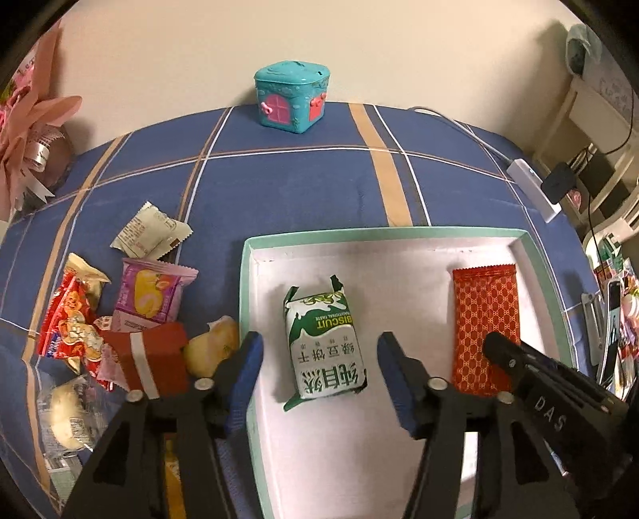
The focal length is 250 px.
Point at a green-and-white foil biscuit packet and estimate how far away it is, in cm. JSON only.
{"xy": [327, 361], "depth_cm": 13.7}
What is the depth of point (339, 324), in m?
0.147
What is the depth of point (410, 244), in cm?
19.6
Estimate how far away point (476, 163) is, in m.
0.290
